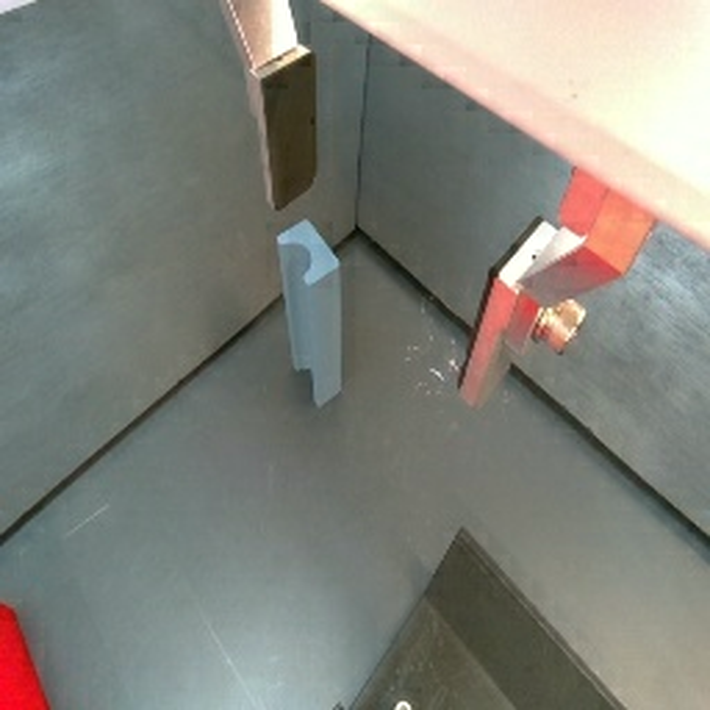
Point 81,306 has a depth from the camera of 30 cm.
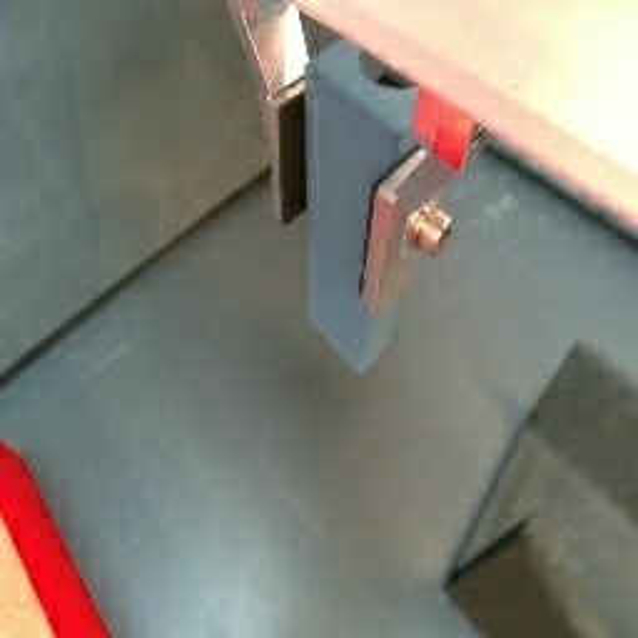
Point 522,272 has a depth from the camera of 25 cm.
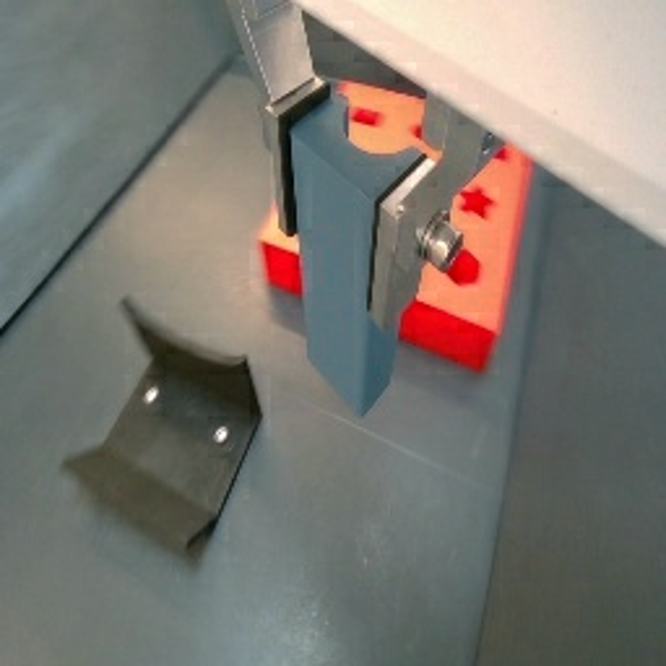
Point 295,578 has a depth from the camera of 31 cm.
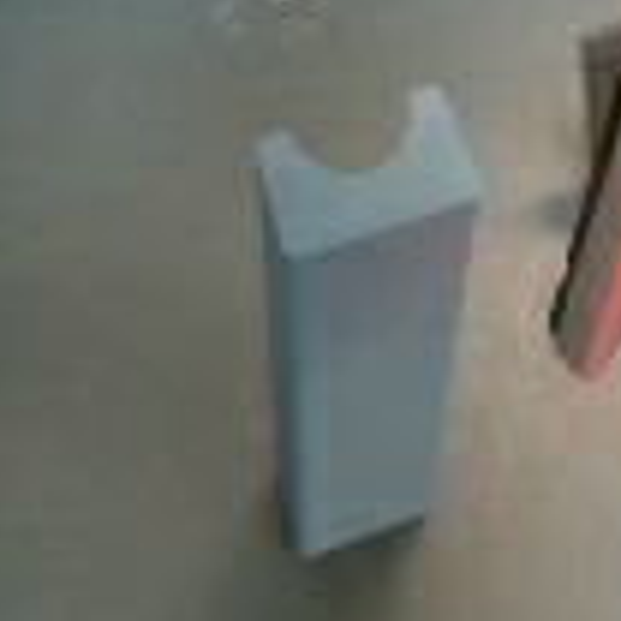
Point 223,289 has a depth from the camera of 29 cm.
